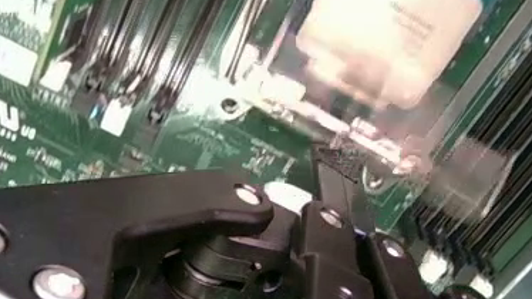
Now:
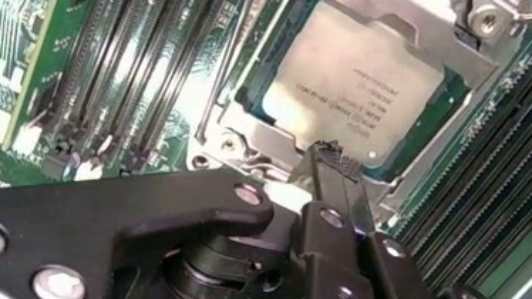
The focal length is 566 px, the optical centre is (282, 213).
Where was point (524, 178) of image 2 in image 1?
out of view
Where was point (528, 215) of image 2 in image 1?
out of view
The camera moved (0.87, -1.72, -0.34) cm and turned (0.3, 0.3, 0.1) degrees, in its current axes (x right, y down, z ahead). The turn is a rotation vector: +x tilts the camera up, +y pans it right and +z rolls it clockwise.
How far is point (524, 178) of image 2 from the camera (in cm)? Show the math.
Match in image 1: out of view, so can't triangulate
Estimated depth ≈ 18.4 cm
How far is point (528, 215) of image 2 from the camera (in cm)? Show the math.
Match in image 1: out of view, so can't triangulate
Estimated depth ≈ 19.1 cm
